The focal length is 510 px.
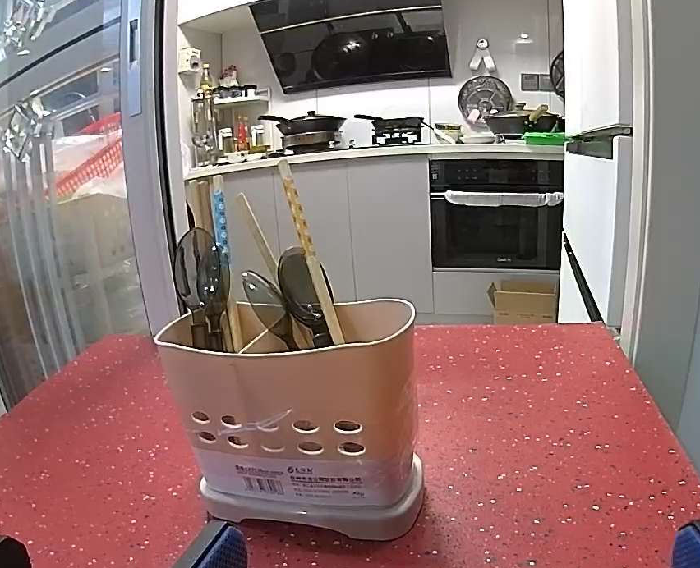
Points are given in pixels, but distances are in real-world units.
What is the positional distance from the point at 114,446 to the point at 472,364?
0.37 meters

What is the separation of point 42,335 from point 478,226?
1.56m

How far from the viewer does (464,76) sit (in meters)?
2.25

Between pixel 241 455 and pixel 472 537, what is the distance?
15.0 cm

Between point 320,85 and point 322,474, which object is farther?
point 320,85

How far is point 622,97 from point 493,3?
195.4cm

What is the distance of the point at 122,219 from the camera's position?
35.00 inches

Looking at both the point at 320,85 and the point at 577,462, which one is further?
the point at 320,85

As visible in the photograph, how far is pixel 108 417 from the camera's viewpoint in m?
0.49

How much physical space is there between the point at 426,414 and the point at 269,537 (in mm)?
182

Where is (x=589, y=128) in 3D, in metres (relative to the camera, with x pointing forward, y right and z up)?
(0.806, 0.407, 0.296)

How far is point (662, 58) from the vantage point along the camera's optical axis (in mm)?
387

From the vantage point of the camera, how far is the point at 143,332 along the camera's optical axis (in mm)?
922

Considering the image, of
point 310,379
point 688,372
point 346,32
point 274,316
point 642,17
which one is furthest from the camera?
point 346,32

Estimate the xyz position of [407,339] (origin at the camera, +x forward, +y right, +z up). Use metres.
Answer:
(0.259, 0.029, -0.029)

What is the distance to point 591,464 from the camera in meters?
0.32

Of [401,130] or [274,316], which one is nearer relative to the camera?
[274,316]

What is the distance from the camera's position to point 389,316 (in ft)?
1.01

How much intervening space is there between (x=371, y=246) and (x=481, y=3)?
1.31m

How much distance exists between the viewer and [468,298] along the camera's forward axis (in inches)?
79.45

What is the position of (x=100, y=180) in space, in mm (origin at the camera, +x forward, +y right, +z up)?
(862, -474, 210)

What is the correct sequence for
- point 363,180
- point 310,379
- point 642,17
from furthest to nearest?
point 363,180
point 642,17
point 310,379

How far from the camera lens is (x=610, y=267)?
0.60 m
